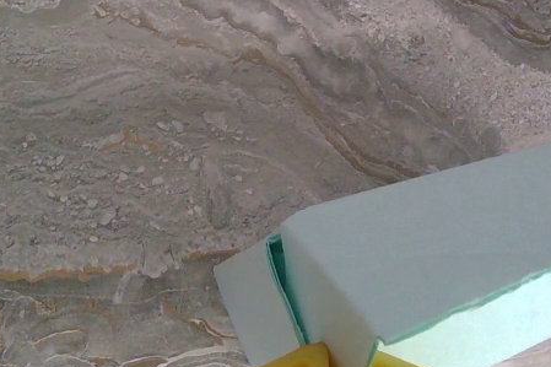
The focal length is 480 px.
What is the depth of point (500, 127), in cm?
25.1
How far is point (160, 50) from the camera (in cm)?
19.8
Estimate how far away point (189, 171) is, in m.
0.19
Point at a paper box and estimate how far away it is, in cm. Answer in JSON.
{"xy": [454, 268], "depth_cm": 7.9}
